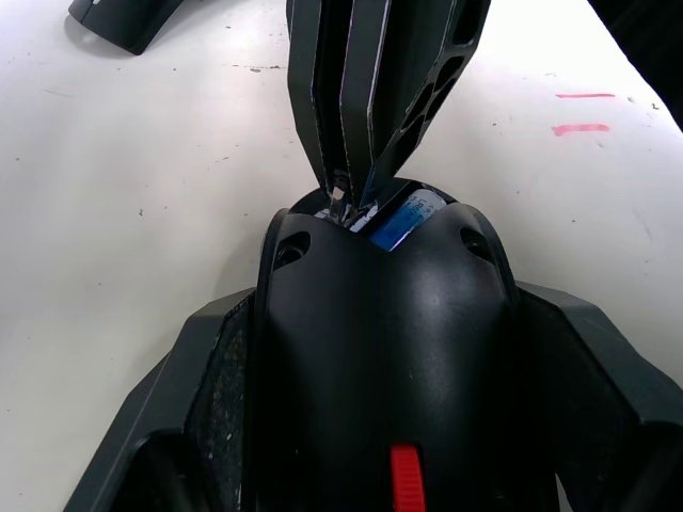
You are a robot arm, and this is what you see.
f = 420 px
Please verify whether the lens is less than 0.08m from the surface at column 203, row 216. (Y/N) N
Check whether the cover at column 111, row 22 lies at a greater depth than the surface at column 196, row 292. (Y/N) Y
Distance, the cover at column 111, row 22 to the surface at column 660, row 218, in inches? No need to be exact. Straight line: 9in.
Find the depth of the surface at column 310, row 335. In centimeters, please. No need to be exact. Close to 8cm.
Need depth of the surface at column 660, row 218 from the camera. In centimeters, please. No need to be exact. That's 13cm.
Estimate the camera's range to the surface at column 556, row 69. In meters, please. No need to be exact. The surface at column 556, row 69 sits about 0.18m away.
